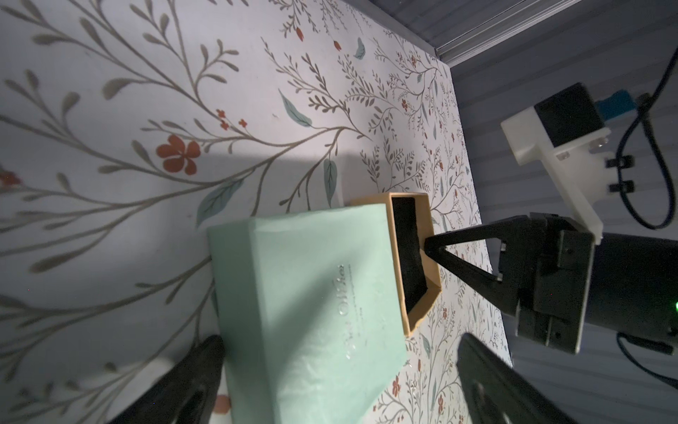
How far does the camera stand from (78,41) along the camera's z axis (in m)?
0.079

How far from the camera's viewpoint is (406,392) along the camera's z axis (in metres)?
0.208

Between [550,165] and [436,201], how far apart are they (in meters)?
0.190

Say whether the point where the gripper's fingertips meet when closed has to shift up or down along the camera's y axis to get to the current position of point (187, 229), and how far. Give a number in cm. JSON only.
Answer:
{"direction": "up", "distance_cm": 4.4}

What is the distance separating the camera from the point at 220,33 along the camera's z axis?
11.8 cm

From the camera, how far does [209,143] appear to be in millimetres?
107

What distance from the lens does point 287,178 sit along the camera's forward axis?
139 millimetres

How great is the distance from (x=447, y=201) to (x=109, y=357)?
392 millimetres

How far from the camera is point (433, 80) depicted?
1.319 ft

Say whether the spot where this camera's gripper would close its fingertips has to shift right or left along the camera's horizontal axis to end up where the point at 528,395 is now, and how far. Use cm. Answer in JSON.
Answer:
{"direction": "right", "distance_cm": 5.1}

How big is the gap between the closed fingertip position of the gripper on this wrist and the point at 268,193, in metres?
0.077

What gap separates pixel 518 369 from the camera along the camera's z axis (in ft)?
2.127

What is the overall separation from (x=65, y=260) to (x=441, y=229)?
348 mm

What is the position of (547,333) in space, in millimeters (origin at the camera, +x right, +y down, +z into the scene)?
(116, 63, 132)

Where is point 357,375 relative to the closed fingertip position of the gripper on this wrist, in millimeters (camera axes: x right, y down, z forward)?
(8, 16, 8)

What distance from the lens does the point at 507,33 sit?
473 mm

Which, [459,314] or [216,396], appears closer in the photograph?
[216,396]

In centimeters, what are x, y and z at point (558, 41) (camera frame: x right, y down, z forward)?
(40.8, -29.6, 43.9)

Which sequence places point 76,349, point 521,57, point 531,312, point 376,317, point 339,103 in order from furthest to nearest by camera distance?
point 521,57 > point 339,103 > point 531,312 > point 376,317 > point 76,349

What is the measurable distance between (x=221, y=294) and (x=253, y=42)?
12.6cm

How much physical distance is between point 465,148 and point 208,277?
1.845 ft

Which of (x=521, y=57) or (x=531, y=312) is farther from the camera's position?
(x=521, y=57)

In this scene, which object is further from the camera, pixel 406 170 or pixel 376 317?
pixel 406 170

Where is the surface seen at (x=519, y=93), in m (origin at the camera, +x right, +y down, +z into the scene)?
(0.374, -0.228, 0.490)

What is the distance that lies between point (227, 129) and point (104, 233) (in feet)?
0.203

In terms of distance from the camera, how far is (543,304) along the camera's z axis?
13.3 centimetres

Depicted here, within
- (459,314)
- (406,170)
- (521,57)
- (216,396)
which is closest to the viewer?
(216,396)
